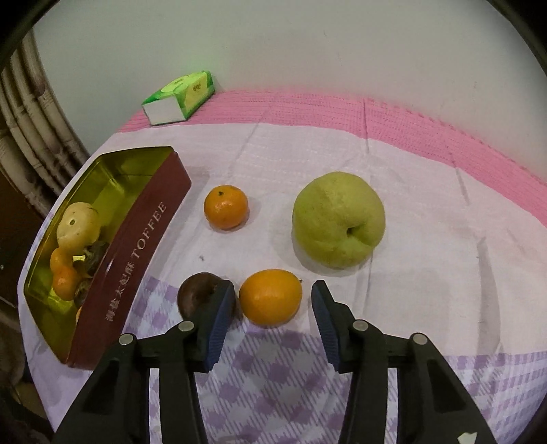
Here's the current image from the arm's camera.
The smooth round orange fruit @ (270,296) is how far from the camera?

4.7 in.

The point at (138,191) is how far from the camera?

9.0 in.

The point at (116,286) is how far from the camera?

5.3 in.

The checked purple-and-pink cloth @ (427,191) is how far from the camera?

7.3 in.

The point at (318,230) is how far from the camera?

4.9 in.

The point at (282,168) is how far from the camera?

8.6 in.

